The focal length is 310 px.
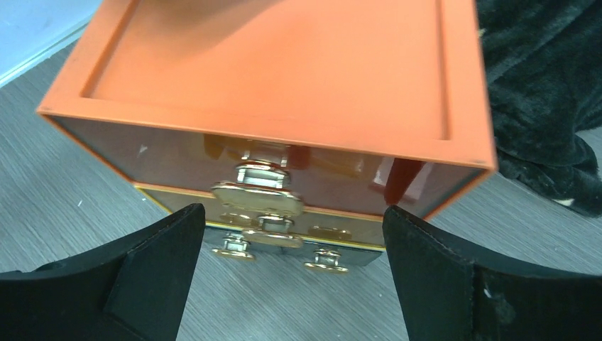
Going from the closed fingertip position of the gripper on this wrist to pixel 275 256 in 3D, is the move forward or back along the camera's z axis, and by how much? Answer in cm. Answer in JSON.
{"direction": "forward", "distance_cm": 15.3}

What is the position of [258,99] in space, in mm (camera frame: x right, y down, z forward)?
(-14, -28, 114)

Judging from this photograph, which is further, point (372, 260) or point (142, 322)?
point (372, 260)

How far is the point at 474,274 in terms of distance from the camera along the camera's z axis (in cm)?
7.3

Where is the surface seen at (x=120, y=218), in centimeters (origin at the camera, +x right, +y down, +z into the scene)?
(-18.6, 4.6, 32.0)

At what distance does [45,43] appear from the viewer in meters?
0.456

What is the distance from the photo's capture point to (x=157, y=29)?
12.8 cm

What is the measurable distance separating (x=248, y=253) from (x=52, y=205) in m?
0.225

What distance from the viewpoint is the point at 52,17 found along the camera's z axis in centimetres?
46.6

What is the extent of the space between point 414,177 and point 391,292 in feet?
0.685

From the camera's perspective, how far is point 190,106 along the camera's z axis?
0.113 meters

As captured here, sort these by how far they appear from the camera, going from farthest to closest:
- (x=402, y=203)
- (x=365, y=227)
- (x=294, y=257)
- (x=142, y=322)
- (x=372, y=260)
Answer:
(x=294, y=257), (x=372, y=260), (x=365, y=227), (x=402, y=203), (x=142, y=322)

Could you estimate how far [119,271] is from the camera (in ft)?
0.260

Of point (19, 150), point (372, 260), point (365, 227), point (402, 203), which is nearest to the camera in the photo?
point (402, 203)

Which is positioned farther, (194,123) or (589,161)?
(589,161)

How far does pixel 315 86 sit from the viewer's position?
11.6 cm

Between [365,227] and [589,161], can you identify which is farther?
[589,161]

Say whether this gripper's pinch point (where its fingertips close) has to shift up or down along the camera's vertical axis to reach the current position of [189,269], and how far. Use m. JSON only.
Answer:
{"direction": "down", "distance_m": 0.022}

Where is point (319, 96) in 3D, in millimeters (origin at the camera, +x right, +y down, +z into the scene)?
(8, -29, 114)

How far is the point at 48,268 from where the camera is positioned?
2.90 inches

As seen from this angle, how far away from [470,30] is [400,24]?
0.028m

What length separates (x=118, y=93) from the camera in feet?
0.377

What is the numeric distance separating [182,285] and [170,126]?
0.207 feet

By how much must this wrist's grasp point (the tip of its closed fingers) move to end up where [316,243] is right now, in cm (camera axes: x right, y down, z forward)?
(1.8, 3.5, 8.8)

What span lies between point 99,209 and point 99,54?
0.258m

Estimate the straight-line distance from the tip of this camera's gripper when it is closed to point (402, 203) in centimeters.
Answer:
5.2
